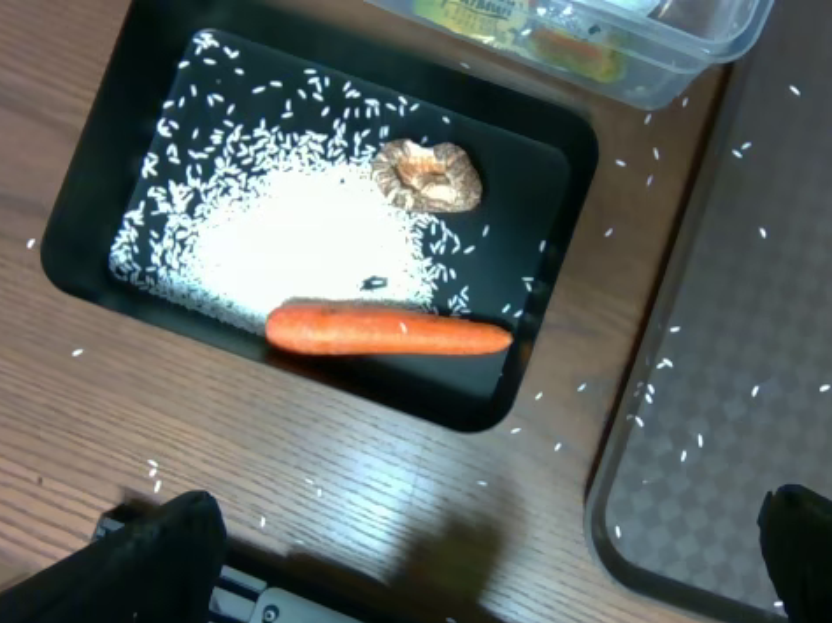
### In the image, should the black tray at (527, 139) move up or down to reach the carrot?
down

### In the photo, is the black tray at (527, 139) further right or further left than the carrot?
right

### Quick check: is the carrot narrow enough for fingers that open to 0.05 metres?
yes

